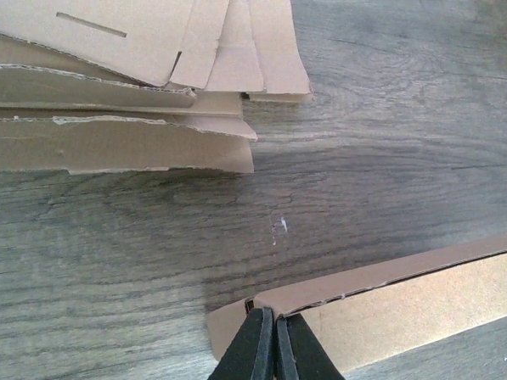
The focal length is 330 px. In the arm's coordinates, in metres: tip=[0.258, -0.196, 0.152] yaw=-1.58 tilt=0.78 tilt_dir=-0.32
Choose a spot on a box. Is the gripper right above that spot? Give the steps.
Box: at (372, 313)
Where the gripper would land: (216, 318)
Offset right in the picture ≈ 0.029 m
Offset up in the picture ≈ 0.003 m
Picture right, in the arm's axes = (cos(yaw), sin(yaw)) = (cos(-1.58), sin(-1.58)) = (-0.009, -1.000)
Picture up, in the arm's axes = (-sin(yaw), cos(yaw)) = (1.000, -0.009)
Move = offset right * picture right + offset up * picture up = 0.029 * (-0.009, -1.000) + 0.003 * (1.000, -0.009) = (0.003, -0.029) m
Target = tip + move = (0.258, -0.196) + (0.003, -0.029) = (0.261, -0.225) m
Distance to move = sqrt(0.003^2 + (-0.029)^2) = 0.029 m
Lined up (within 0.02 m)? 0.029 >= 0.02, so no
